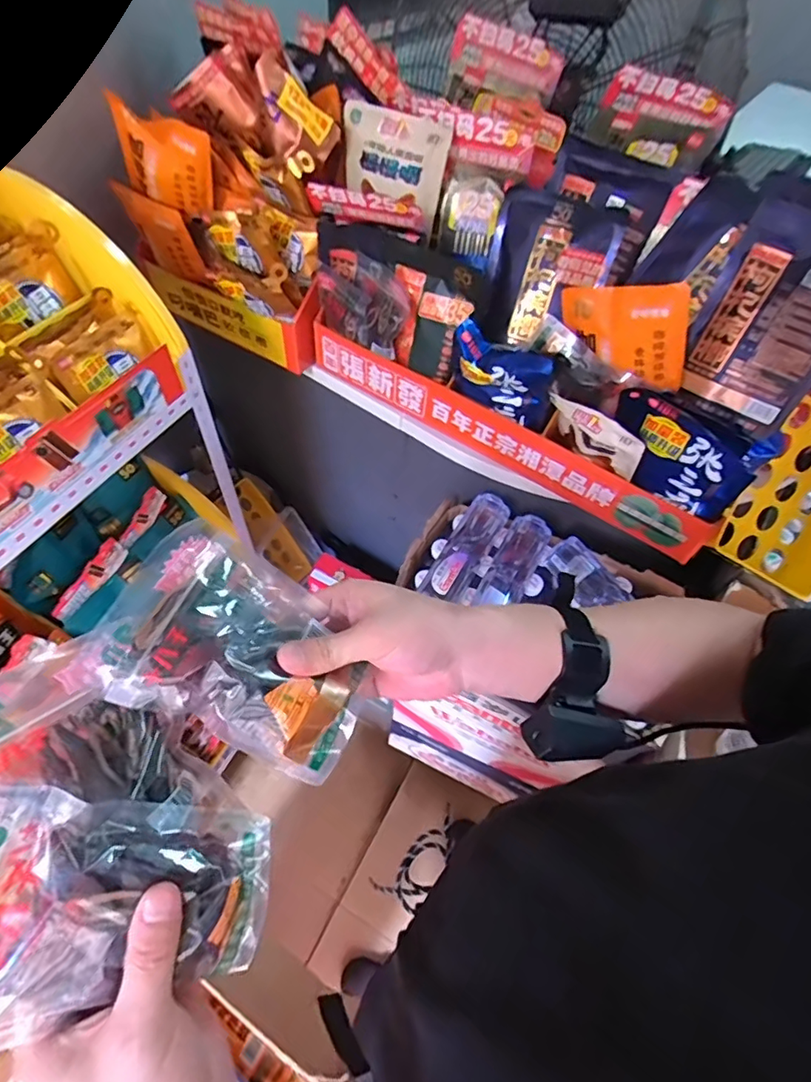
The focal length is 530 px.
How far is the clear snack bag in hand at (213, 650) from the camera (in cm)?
33.2
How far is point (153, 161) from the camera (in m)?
0.71
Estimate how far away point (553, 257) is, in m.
0.65
